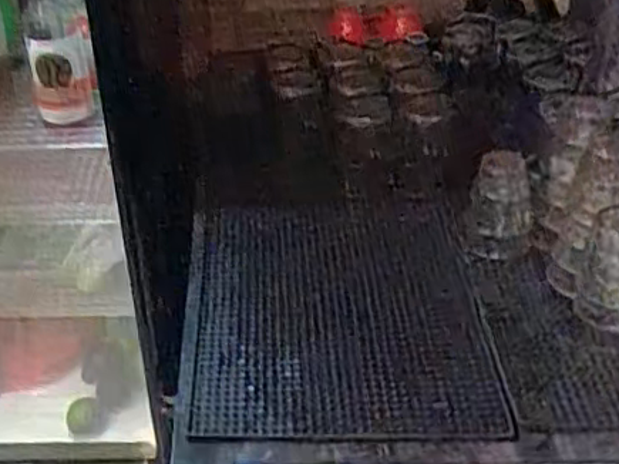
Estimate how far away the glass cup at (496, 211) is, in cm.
92.9
